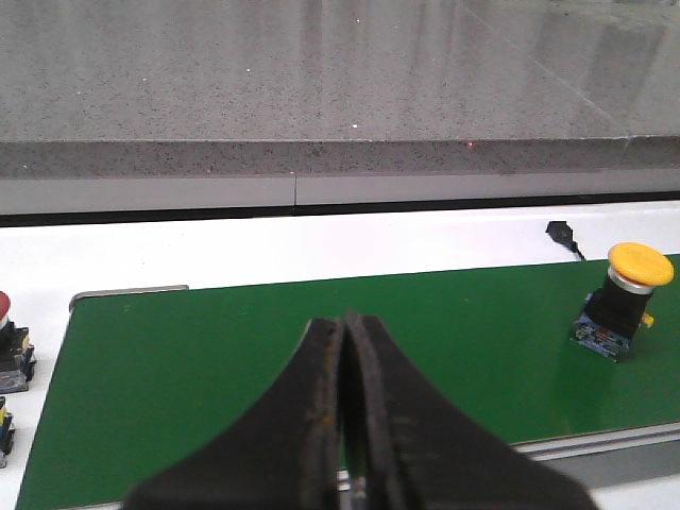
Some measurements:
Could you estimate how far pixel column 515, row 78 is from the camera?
72.6 cm

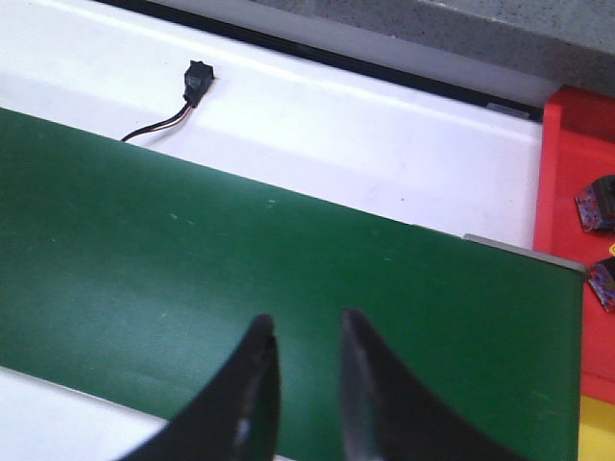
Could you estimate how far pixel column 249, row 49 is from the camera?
45.0 cm

